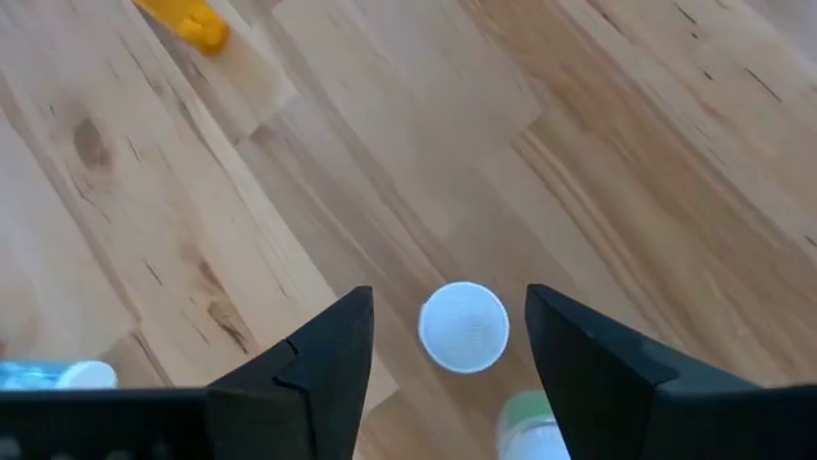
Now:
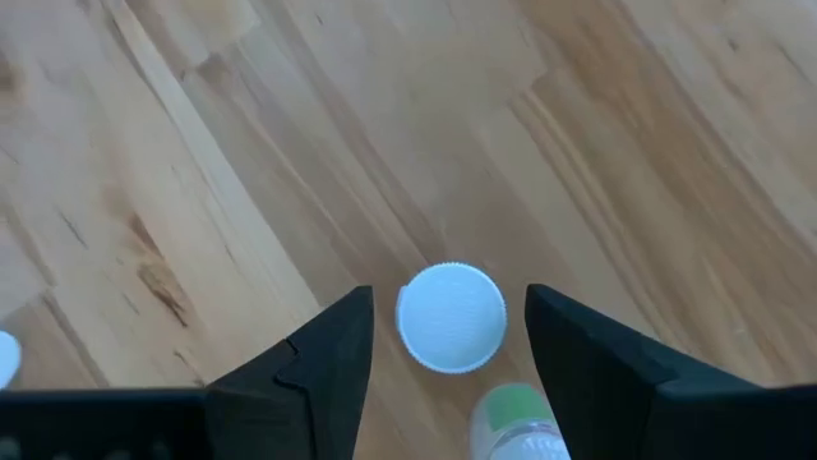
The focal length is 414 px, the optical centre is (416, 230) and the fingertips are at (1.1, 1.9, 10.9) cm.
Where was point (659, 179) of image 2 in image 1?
[652, 199]
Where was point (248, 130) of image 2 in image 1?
[292, 185]
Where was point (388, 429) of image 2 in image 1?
[417, 428]
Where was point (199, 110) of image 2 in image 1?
[252, 171]
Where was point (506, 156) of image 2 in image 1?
[511, 189]
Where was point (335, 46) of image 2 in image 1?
[360, 108]
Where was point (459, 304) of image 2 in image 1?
[468, 315]
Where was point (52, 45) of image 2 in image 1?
[137, 127]
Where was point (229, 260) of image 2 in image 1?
[282, 295]
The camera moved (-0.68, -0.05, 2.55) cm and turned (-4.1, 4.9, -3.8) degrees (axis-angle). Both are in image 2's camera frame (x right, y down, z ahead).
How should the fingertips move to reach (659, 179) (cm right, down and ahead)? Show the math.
Match in image 1: (652, 199)
Lens distortion: small
Corrected for the turn = (652, 199) rotated by (4.1, -4.9, 3.8) degrees = (611, 185)
Shift in x = 611 - 659 = -48 px
Pixels from centre = 611 - 416 = 195 px
Depth = (focal length · move right - pixels from centre · move ahead) / shift = (414 · (-0.68) - 195 · 2.55) / (-48) = (-281.52 - 497.25) / (-48) = -778.77 / (-48) = 16.2 cm
Right of the camera = (x - centre x) · depth / focal length = (659 - 416) · 16.2 / 414 = 9.5 cm
Down from the camera = (y - centre y) · depth / focal length = (179 - 230) · 16.2 / 414 = -2.0 cm
From the fingertips = (right, down, depth) - fingertips = (9.5, -2.0, 16.2) - (1.1, 1.9, 10.9) = (8.4, -3.9, 5.3) cm
Between the fingers? no
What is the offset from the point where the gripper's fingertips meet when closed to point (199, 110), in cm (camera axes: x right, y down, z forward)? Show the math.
Match in image 1: (252, 171)
Lens distortion: small
Corrected for the turn = (252, 171) rotated by (4.1, -4.9, 3.8) degrees = (212, 125)
Shift in y = 125 - 110 = 15 px
Pixels from centre = 125 - 230 = -105 px
Depth = (focal length · move down - pixels from centre · move ahead) / shift = (414 · (-0.05) - (-105) · 2.55) / 15 = (-20.7 - (-267.75)) / 15 = 247.05 / 15 = 16.5 cm
Right of the camera = (x - centre x) · depth / focal length = (199 - 416) · 16.5 / 414 = -8.6 cm
Down from the camera = (y - centre y) · depth / focal length = (110 - 230) · 16.5 / 414 = -4.8 cm
From the fingertips = (right, down, depth) - fingertips = (-8.6, -4.8, 16.5) - (1.1, 1.9, 10.9) = (-9.7, -6.7, 5.6) cm
Between the fingers? no
